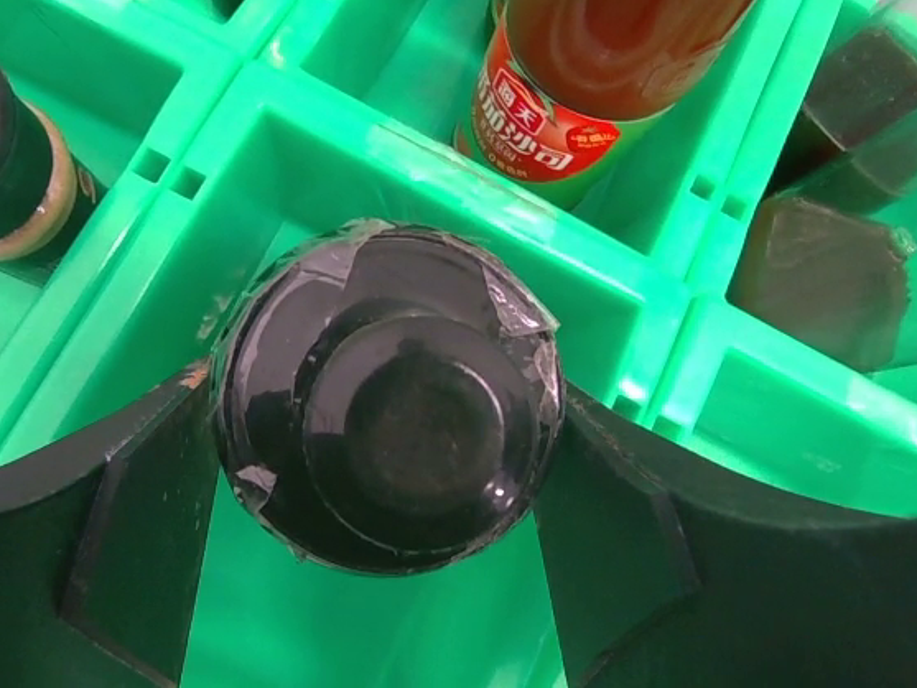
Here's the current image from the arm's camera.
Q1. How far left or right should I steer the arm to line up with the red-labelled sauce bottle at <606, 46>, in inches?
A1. That's 2.0in to the right.

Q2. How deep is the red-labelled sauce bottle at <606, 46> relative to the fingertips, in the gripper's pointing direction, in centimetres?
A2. About 5.1cm along the axis.

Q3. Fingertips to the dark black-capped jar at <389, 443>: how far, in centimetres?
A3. roughly 5.6cm

